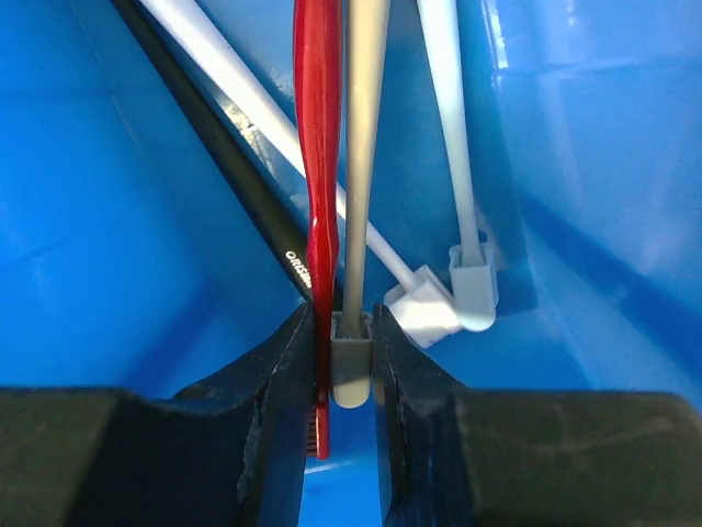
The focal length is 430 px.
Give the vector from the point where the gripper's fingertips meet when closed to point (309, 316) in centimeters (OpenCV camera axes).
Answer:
(-0.9, -0.2, -2.0)

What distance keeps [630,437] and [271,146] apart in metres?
0.147

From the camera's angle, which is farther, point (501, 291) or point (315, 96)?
point (501, 291)

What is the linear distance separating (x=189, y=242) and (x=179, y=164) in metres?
0.029

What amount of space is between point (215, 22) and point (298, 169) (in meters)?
0.054

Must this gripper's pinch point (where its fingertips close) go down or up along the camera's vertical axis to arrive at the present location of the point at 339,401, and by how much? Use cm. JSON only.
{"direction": "down", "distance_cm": 2.5}

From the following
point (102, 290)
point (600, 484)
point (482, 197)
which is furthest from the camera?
point (482, 197)

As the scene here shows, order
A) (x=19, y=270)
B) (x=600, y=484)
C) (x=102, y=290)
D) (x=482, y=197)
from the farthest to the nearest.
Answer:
1. (x=482, y=197)
2. (x=102, y=290)
3. (x=19, y=270)
4. (x=600, y=484)

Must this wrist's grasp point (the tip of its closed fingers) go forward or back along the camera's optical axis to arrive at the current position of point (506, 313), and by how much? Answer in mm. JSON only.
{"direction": "forward", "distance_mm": 27}

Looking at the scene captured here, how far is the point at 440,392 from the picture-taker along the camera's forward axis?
7.5 centimetres

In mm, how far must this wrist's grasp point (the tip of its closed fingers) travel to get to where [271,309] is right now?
46

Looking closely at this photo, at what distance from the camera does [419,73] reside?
145mm

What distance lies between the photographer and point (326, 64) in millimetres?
101

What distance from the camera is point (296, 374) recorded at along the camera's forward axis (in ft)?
0.322

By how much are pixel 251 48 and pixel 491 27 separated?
0.259 feet

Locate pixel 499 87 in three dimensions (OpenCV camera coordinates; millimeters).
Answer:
(47, -58, 143)

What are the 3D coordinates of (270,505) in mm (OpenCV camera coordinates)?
(-15, 42, 74)

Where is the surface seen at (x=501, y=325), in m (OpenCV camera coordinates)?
(0.058, 0.026, 0.175)

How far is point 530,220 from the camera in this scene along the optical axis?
0.156 m

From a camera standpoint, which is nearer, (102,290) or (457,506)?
(457,506)

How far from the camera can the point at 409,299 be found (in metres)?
0.168

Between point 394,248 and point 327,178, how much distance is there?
0.204 ft

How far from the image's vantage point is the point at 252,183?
0.160 metres

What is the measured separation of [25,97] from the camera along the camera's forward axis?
0.112 meters

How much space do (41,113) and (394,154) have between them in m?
0.107

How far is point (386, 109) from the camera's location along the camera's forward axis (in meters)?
0.150

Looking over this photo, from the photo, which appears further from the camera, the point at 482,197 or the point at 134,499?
the point at 482,197
